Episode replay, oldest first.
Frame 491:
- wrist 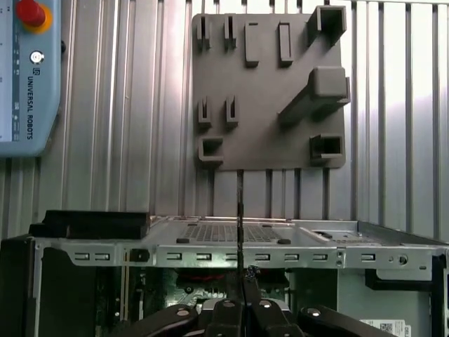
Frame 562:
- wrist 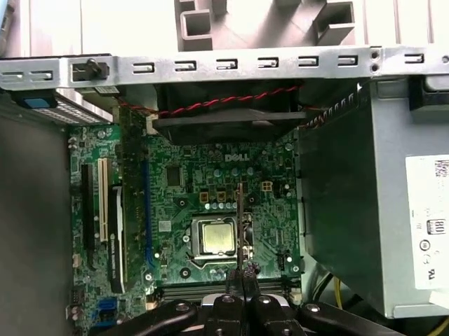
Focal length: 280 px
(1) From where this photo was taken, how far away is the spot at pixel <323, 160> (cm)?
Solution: Roughly 24.5 centimetres
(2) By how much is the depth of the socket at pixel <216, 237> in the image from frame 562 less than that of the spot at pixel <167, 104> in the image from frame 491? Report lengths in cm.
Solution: 8.8 centimetres
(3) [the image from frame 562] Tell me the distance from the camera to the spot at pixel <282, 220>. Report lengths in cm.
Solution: Roughly 30.3 centimetres
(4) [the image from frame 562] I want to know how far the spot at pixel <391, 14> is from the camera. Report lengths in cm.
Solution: Roughly 32.8 centimetres
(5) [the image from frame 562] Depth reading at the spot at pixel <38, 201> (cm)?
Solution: Roughly 24.9 centimetres
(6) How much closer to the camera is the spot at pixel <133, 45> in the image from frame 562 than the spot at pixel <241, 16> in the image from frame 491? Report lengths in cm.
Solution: 6.5 centimetres
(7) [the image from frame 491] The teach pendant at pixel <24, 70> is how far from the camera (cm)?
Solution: Roughly 34.4 centimetres
